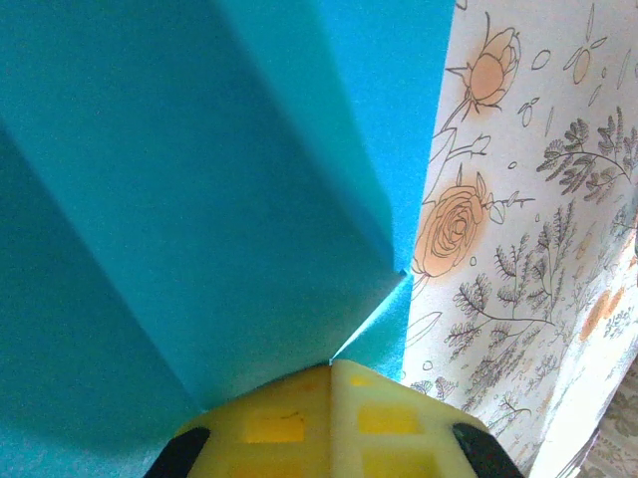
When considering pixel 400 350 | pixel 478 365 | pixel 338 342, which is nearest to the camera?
pixel 338 342

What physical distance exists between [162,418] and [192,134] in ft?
0.17

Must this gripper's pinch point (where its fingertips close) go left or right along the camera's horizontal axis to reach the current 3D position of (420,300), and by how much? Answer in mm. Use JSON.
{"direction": "right", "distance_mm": 25}

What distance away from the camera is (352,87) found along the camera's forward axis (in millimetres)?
64

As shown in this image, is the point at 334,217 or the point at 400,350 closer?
the point at 334,217

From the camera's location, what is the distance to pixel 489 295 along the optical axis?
5.33 inches

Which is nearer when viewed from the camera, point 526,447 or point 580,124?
point 580,124

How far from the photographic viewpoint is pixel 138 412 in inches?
2.57

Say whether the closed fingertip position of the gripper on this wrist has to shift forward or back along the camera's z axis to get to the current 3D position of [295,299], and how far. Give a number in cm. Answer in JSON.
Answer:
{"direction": "back", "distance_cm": 1.9}

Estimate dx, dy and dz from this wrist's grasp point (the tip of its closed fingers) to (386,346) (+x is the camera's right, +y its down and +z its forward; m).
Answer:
(0.015, -0.006, 0.008)

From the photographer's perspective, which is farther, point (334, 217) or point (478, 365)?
point (478, 365)

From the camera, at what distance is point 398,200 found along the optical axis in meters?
0.08

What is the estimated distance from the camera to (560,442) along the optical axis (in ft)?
1.28

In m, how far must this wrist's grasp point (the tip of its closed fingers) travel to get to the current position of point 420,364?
0.04

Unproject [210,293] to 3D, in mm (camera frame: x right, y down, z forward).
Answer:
(-18, 9, 64)

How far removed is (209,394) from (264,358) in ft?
0.04

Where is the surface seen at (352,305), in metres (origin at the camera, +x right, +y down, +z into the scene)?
(0.007, 0.014, 0.085)

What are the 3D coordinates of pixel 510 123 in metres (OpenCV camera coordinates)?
(0.050, -0.030, 0.101)

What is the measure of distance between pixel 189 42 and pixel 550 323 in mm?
213

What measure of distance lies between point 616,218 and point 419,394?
7.44 inches

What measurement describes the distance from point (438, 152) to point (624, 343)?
448 mm

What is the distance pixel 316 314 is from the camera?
8.0 centimetres

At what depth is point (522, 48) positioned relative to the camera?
0.09 metres

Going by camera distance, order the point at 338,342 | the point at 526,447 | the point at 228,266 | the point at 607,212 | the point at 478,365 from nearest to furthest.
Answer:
the point at 228,266, the point at 338,342, the point at 478,365, the point at 607,212, the point at 526,447

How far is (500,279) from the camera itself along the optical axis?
13.6cm

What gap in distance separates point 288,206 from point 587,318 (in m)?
0.26

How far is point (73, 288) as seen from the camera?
5.1 centimetres
